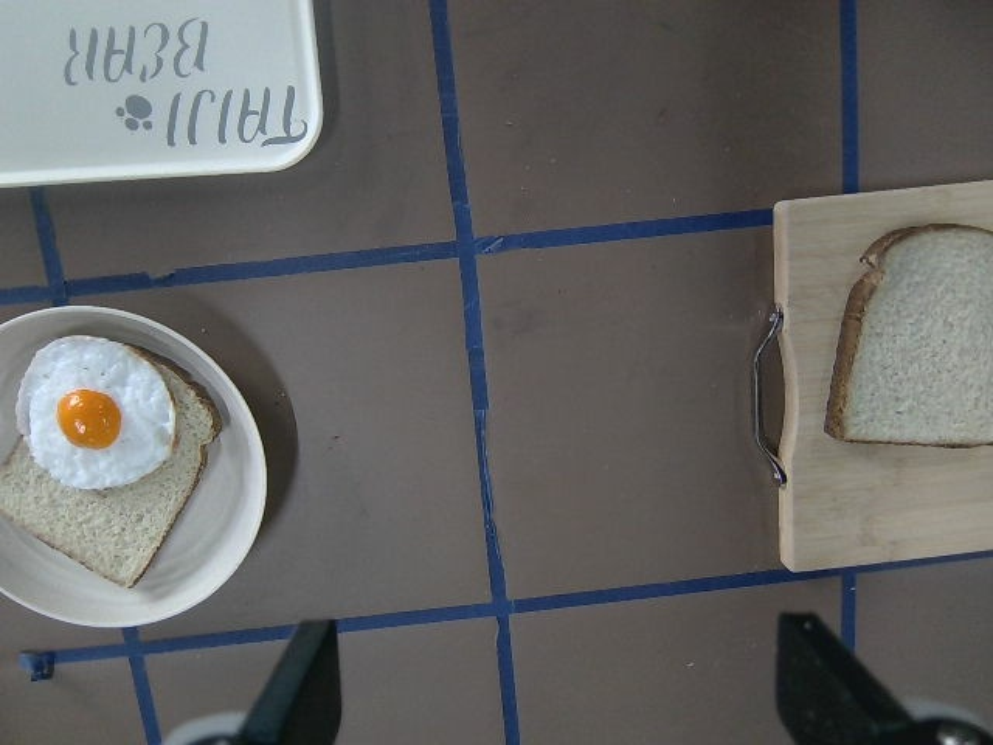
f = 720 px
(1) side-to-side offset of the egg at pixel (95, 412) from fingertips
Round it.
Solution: I'd say 25 cm left.
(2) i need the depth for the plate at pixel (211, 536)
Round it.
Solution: Estimated at 46 cm.
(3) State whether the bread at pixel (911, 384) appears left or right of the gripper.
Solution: Confirmed: right.
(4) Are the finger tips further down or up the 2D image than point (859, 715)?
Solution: The finger tips are further up in the 2D image.
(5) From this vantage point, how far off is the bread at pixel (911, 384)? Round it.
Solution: That's 44 cm.
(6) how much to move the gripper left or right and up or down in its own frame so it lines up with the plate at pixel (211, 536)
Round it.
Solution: The gripper should go 19 cm left and 8 cm down.
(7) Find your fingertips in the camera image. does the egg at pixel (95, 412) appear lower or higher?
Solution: In the camera image, the egg at pixel (95, 412) appears higher than the fingertips.
